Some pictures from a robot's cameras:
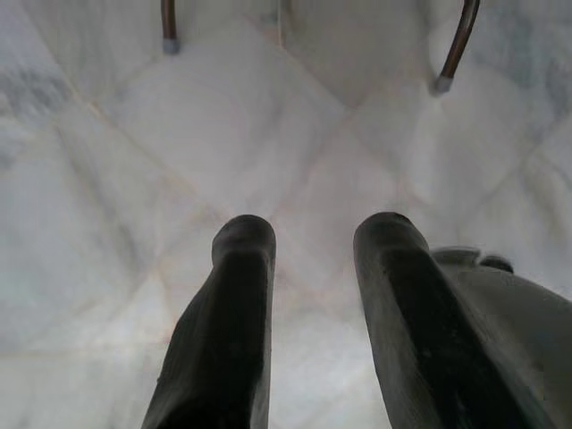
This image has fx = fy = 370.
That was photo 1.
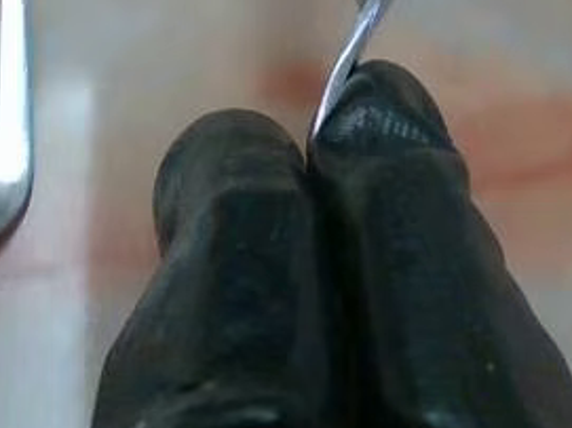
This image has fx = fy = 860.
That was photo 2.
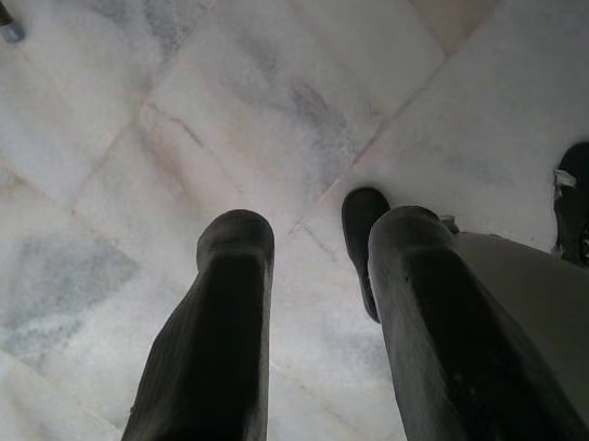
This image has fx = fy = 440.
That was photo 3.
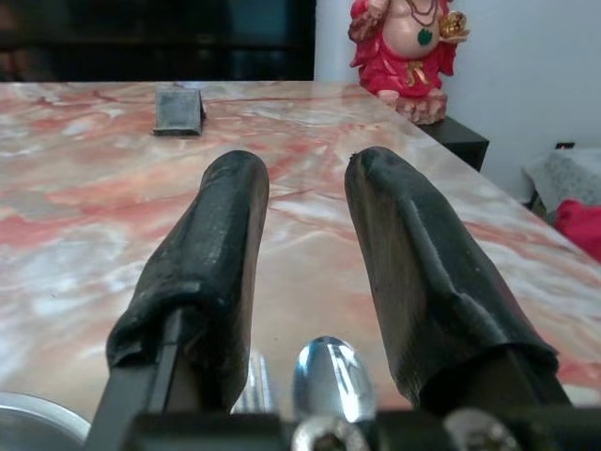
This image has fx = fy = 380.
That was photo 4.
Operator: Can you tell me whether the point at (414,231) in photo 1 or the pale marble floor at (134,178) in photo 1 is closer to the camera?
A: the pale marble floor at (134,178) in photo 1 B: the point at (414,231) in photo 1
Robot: B: the point at (414,231) in photo 1
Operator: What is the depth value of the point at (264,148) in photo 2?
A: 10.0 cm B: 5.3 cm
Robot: A: 10.0 cm
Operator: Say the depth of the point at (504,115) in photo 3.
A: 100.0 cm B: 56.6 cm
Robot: B: 56.6 cm
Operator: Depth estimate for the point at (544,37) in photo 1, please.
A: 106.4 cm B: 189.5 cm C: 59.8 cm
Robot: C: 59.8 cm
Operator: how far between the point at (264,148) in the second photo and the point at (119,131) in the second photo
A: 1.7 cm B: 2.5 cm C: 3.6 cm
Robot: C: 3.6 cm
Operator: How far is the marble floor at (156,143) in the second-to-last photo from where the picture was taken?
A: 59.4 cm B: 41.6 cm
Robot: A: 59.4 cm
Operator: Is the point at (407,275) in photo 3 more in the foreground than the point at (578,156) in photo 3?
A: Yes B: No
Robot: A: Yes
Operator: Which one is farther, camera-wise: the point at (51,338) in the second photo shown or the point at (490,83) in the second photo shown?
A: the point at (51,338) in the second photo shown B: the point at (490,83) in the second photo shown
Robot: B: the point at (490,83) in the second photo shown
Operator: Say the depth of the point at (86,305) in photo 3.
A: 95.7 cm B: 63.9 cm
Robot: B: 63.9 cm
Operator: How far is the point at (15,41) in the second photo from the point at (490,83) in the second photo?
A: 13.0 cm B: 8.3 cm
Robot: B: 8.3 cm
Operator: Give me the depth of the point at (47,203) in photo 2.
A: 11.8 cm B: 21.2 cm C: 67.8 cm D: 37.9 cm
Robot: A: 11.8 cm
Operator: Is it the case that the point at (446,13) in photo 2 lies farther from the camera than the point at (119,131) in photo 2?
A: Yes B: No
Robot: A: Yes
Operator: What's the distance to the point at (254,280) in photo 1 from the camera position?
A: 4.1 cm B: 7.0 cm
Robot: B: 7.0 cm
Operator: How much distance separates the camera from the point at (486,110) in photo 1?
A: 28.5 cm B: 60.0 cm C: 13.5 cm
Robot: B: 60.0 cm
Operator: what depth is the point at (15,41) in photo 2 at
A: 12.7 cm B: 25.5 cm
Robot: A: 12.7 cm
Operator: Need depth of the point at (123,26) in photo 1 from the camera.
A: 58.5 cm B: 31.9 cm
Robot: A: 58.5 cm
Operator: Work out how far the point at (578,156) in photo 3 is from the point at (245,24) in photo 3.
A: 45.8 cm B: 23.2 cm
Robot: A: 45.8 cm
